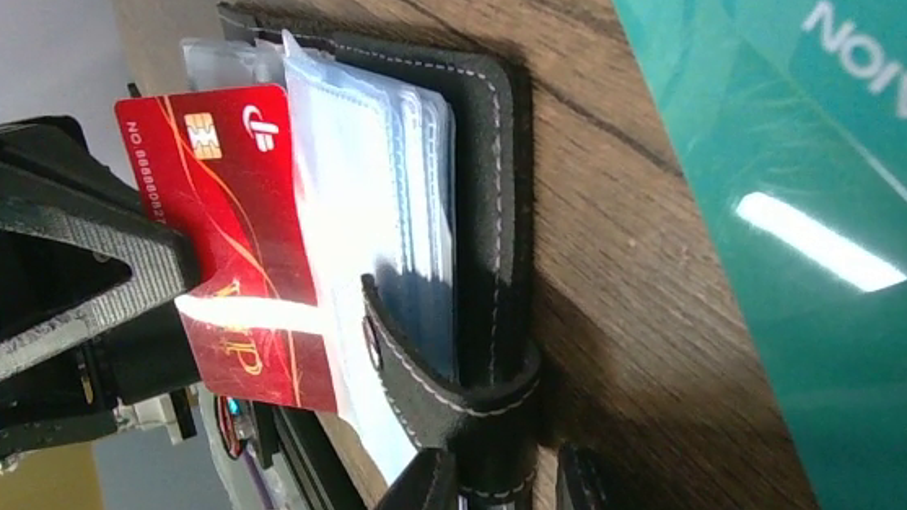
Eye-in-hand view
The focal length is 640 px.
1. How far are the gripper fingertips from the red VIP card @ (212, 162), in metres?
Around 0.110 metres.
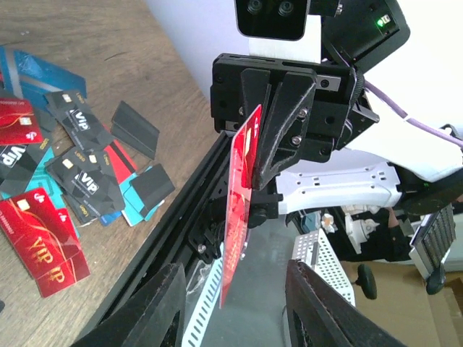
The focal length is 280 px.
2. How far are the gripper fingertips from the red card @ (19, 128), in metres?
Around 0.336 metres.
